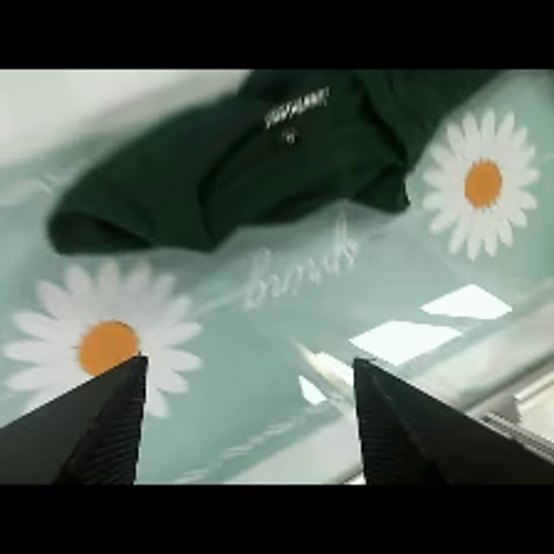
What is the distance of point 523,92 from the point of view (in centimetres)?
47.9

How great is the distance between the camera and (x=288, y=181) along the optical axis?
0.37 m

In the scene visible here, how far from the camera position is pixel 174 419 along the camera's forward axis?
0.40 metres

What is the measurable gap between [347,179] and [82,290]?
0.592 feet

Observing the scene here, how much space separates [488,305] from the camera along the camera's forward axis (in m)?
0.50

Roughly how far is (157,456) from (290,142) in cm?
22.1

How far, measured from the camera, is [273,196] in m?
0.37

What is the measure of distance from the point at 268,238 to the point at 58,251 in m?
0.14

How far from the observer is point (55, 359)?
35.7 centimetres

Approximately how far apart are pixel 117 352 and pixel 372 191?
7.89 inches

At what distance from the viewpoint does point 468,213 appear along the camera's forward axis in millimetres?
475

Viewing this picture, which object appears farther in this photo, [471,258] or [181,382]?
[471,258]

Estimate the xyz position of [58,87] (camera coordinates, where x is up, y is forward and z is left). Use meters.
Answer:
(0.114, 0.340, 0.115)

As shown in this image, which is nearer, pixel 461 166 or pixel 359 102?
pixel 359 102

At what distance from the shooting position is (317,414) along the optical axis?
44.5 cm

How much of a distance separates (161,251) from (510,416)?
0.32 metres

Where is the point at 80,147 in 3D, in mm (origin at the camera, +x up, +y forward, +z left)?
(82, 349, 104)

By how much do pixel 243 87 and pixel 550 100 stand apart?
27.4 centimetres

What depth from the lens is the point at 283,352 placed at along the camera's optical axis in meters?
0.42

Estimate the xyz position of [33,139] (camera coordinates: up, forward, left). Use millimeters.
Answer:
(84, 338, 128)
